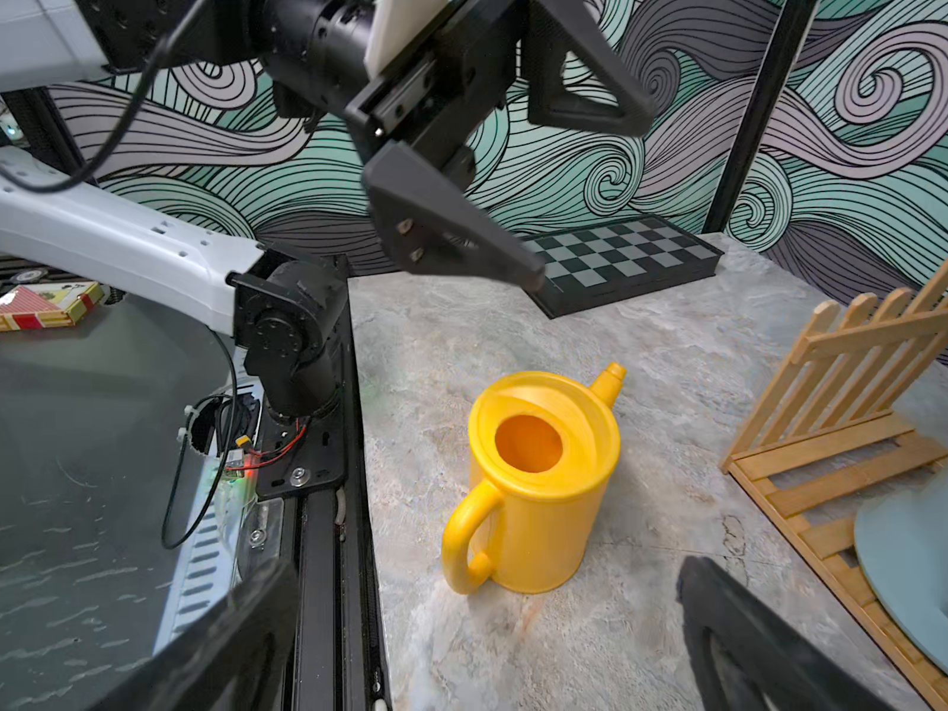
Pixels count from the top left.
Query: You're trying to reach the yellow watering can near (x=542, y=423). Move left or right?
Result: right
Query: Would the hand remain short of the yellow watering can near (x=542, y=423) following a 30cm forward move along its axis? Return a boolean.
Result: False
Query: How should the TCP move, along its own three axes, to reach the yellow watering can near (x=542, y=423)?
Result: Right by 3.8cm, down by 6.4cm, forward by 14.6cm
